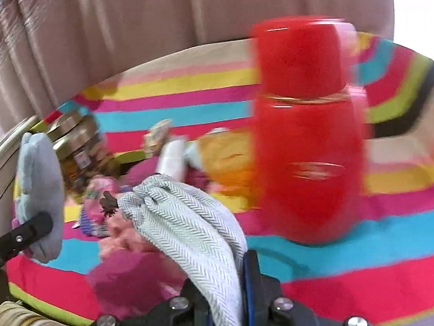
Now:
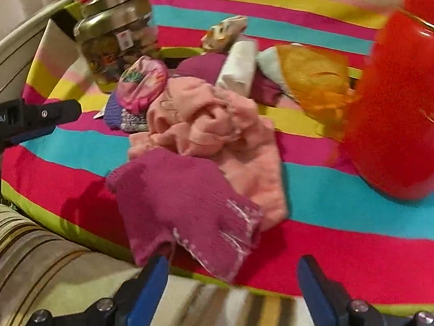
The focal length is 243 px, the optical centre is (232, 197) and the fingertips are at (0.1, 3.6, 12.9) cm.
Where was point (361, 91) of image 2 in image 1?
[255, 167]
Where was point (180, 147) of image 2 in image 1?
[132, 247]
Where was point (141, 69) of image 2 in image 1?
[97, 187]
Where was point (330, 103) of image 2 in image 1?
[239, 182]
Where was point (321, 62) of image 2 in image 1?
[233, 145]
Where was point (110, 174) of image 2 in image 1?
[90, 273]
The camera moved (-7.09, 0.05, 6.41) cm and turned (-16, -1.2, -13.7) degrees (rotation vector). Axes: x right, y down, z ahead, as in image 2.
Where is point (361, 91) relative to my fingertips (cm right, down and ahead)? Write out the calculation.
Match in image 1: (255, 167)
Lens distortion: too large to triangulate
Depth ~ 18.7 cm
Right of the camera ~ 12.1 cm
Down from the camera ~ -9.9 cm
From the fingertips = (right, down, depth) - fingertips = (12.1, -9.9, 18.7) - (0.1, 3.6, 12.9) = (12.0, -13.5, 5.8) cm
Between the fingers? no
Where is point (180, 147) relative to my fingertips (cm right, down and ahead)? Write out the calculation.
Match in image 1: (132, 247)
Lens distortion: too large to triangulate
Depth ~ 22.9 cm
Right of the camera ~ -5.1 cm
Down from the camera ~ -4.9 cm
From the fingertips = (right, down, depth) - fingertips = (-5.1, -4.9, 22.9) - (0.1, 3.6, 12.9) = (-5.2, -8.5, 10.0) cm
Between the fingers? no
